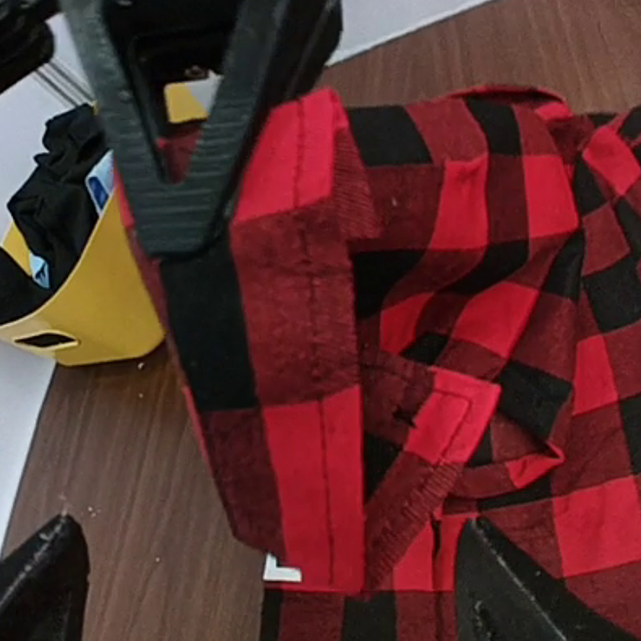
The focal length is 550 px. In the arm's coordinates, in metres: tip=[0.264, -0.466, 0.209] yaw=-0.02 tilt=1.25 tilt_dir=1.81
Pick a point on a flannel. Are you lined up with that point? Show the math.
Flannel: at (461, 309)
Spot straight below the gripper: (304, 560)
Gap right in the picture ≈ 0.013 m
Gap up in the picture ≈ 0.141 m
Picture right, in the arm's axes = (cos(yaw), sin(yaw)) = (cos(-0.02), sin(-0.02)) = (1.000, -0.020)
Picture up, in the arm's axes = (-sin(yaw), cos(yaw)) = (0.020, 1.000)
Move = gap right * picture right + gap up * picture up = 0.013 * (1.000, -0.020) + 0.141 * (0.020, 1.000) = (0.016, 0.141) m
Target = tip + move = (0.264, -0.466) + (0.016, 0.141) = (0.280, -0.325) m
Length of the move = sqrt(0.016^2 + 0.141^2) = 0.142 m
Lined up (within 0.02 m)? 0.142 >= 0.02, so no
